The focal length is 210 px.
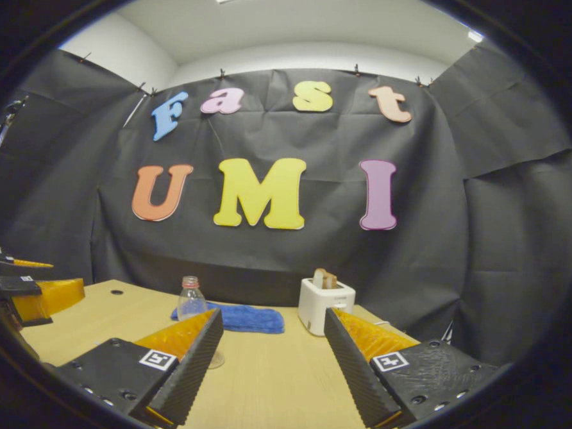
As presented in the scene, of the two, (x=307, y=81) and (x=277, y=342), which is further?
(x=307, y=81)

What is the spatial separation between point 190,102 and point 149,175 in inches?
22.01

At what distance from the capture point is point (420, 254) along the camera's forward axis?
2.239 ft

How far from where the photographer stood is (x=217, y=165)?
856 mm

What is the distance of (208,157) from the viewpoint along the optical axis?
0.870m

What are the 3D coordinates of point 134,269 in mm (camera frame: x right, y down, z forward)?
(-734, 296, 769)

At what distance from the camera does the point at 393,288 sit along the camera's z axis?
2.331 feet

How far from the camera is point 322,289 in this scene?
60.2 centimetres

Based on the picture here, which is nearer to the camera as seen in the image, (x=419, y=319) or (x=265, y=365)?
(x=265, y=365)

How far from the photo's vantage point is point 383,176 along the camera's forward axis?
77.0 centimetres

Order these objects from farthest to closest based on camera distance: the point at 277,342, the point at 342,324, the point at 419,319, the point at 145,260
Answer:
the point at 145,260
the point at 419,319
the point at 277,342
the point at 342,324

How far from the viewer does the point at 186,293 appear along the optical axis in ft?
1.074

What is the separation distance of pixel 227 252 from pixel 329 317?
2.264 feet

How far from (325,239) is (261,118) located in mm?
693

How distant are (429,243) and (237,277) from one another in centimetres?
77.7

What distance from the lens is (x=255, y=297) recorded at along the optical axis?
0.745 metres

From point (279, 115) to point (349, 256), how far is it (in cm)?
78.7

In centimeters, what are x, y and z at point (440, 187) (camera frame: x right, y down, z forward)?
(64.6, -13.3, 67.9)

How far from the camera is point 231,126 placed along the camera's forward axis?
88.6 cm

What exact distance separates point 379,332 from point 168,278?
896 millimetres

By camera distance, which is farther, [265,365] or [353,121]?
[353,121]

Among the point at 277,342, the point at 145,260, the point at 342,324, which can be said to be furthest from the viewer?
the point at 145,260

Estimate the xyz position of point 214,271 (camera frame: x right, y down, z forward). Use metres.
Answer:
(-0.280, 0.254, 0.748)
